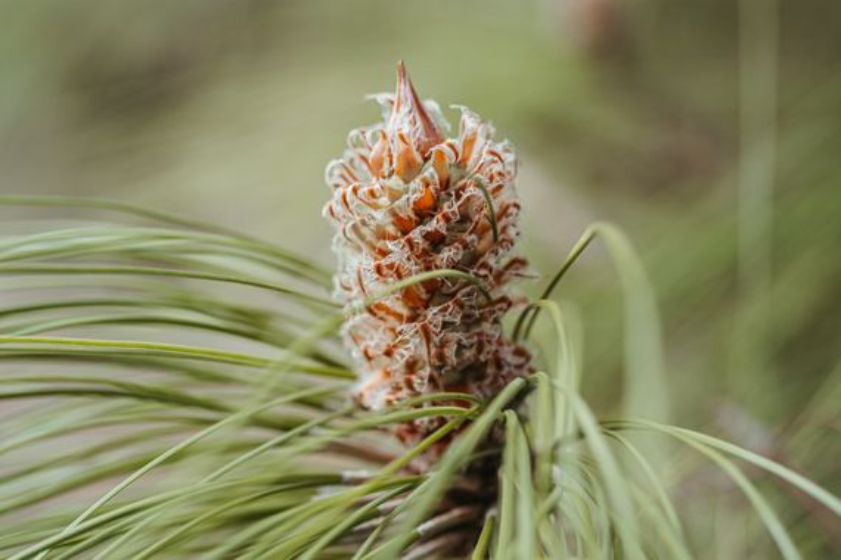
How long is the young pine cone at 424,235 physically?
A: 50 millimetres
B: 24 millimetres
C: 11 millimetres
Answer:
A
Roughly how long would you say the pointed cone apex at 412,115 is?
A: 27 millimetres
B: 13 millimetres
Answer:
B
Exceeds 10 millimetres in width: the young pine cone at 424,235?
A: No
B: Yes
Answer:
B
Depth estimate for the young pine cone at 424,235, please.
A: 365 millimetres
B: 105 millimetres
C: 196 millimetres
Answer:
C
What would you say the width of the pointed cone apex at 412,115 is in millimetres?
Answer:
5 millimetres.
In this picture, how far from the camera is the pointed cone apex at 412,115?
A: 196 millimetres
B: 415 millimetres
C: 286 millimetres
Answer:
A
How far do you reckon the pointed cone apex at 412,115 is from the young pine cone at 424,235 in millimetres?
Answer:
16 millimetres.
